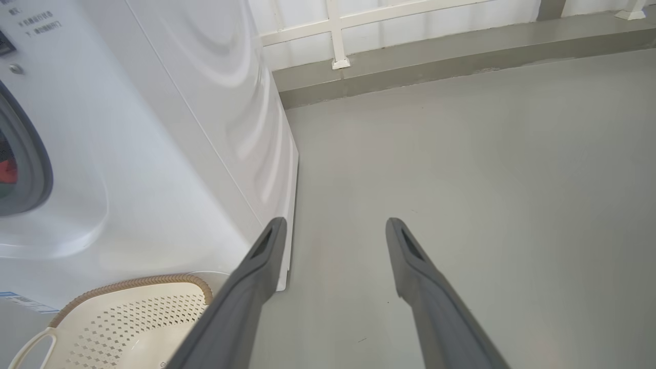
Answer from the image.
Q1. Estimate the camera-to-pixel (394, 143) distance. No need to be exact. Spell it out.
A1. Seventy-eight centimetres.

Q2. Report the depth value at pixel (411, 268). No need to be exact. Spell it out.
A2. Eight centimetres.

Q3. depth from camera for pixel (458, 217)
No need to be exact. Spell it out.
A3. Fifty-six centimetres.

